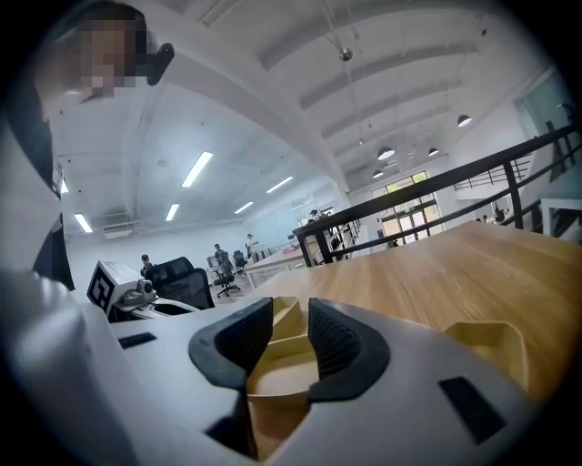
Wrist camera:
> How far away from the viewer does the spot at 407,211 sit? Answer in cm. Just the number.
541
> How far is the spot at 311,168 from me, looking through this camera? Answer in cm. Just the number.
510
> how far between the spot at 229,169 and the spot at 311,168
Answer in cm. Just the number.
304
